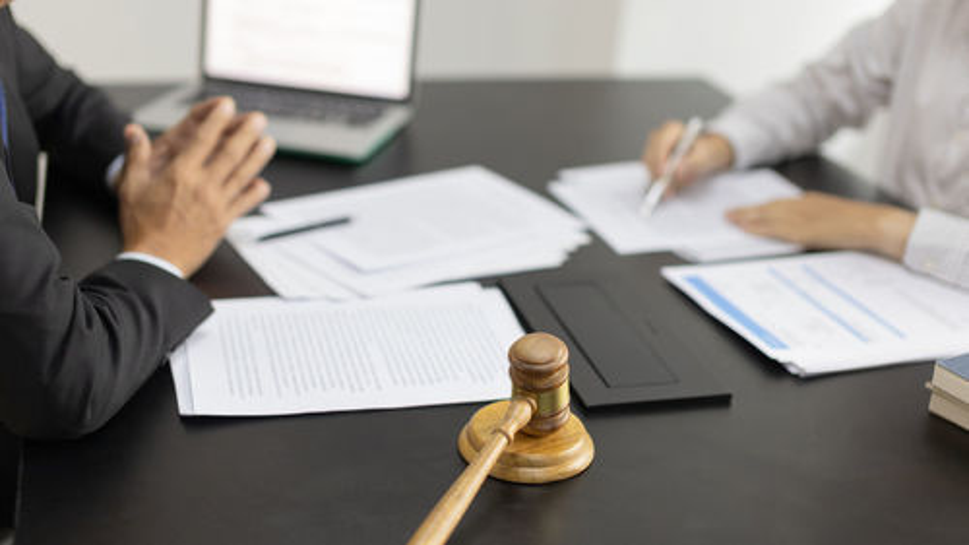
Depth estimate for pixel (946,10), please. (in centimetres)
It's 148.9 cm away.

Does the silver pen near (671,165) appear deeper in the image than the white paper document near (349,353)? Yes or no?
yes

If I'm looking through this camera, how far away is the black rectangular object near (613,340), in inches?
47.1 in.

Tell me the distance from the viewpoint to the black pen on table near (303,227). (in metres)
Depth: 1.354 m.

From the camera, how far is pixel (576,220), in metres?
The camera is 1.410 m from pixel (576,220).

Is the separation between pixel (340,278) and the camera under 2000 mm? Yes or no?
yes

